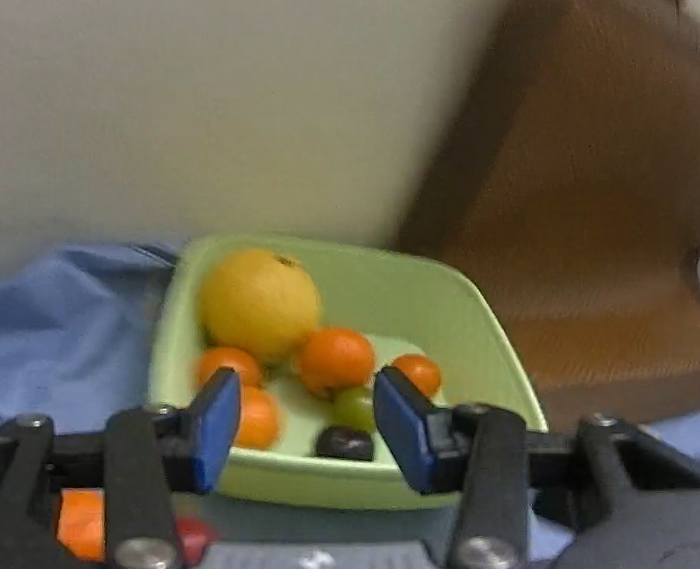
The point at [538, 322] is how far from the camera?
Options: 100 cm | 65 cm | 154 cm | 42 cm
42 cm
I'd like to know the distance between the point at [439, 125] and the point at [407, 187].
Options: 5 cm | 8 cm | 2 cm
5 cm
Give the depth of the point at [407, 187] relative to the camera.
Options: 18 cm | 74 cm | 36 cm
36 cm
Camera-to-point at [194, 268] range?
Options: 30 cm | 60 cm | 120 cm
30 cm
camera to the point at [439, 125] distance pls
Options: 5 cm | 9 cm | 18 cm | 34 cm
34 cm
